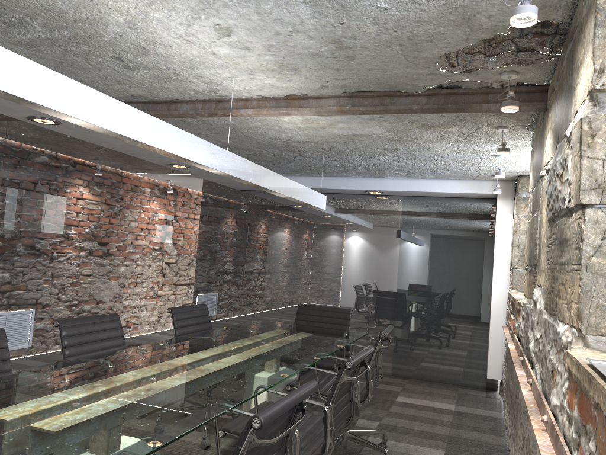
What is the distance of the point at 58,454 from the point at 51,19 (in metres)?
1.72

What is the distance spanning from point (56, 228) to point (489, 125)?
359 cm

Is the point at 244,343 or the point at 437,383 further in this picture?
the point at 437,383

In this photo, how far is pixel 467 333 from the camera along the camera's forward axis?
5593 millimetres

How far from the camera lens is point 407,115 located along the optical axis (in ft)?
10.5

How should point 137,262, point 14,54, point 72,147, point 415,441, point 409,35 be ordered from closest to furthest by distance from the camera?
point 14,54 < point 409,35 < point 415,441 < point 72,147 < point 137,262

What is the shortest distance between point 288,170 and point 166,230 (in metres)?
1.64

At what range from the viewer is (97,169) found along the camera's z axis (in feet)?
16.3

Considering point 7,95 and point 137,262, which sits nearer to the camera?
point 7,95

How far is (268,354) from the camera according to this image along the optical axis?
2.83 metres

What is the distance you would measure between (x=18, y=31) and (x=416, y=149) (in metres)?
2.79

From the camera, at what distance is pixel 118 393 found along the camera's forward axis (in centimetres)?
189

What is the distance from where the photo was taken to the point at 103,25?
7.20 ft

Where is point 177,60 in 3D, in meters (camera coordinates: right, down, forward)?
(-0.61, -0.81, 2.55)

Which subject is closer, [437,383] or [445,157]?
[445,157]

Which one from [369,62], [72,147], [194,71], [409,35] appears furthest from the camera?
[72,147]

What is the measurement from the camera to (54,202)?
451cm

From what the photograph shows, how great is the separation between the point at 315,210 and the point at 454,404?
2660 mm

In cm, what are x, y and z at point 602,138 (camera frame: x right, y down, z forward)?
(78, -23, 136)

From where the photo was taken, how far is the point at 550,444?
4.76 feet

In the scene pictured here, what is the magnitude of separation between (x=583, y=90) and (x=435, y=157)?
2.93 m

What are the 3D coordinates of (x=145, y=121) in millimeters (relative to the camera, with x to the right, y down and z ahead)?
(-588, -396, 1956)

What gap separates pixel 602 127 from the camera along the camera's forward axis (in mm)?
1363
